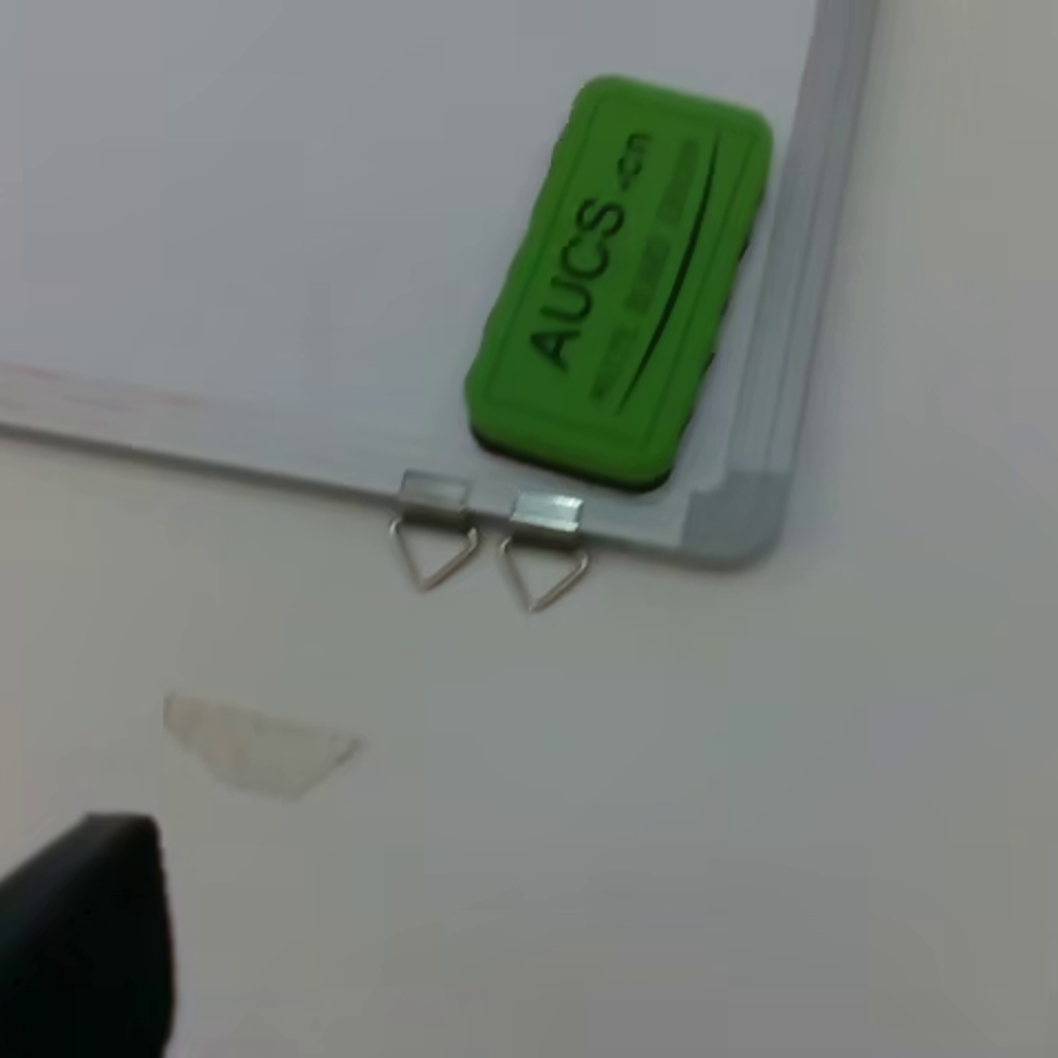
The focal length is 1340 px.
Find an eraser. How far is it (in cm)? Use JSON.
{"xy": [624, 285], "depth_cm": 36.4}
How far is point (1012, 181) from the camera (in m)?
0.40
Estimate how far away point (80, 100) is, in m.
0.41
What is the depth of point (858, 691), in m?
0.35
